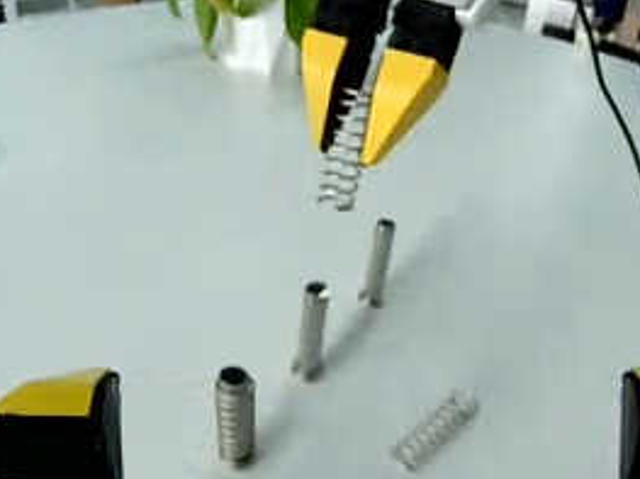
Could you tell me how far apart the loose spring at pixel column 431, row 429 and point column 551, row 168 really are in inches? Number only. Don't guess: give 'can't see it' if it isn't shown. Answer: 16.0
